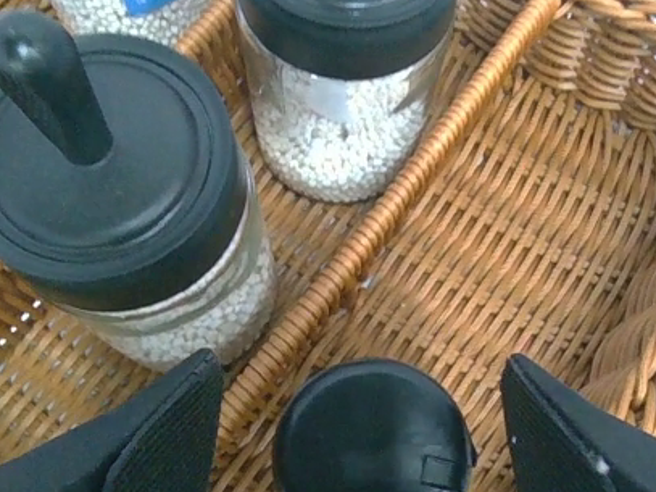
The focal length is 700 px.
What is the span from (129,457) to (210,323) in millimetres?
111

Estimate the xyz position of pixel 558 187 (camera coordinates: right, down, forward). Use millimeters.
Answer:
(93, -23, 275)

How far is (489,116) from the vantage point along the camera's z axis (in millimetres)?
288

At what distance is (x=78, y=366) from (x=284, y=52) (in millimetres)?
140

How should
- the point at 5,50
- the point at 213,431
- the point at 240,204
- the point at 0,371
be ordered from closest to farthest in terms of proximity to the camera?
the point at 5,50, the point at 213,431, the point at 240,204, the point at 0,371

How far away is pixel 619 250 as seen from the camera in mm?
264

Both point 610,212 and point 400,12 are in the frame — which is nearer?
point 400,12

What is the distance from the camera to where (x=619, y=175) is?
276mm

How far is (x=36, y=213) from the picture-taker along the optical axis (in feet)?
0.497

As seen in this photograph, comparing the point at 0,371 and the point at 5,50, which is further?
the point at 0,371

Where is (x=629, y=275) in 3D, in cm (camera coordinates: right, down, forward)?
(11.7, 1.1, 26.1)

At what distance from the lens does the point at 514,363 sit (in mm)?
139

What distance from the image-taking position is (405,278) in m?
0.265

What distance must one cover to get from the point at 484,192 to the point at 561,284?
0.047 metres

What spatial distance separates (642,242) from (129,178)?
7.93 inches

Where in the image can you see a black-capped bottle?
[373,457]

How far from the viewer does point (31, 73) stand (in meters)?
0.123

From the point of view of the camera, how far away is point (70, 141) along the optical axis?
143 millimetres
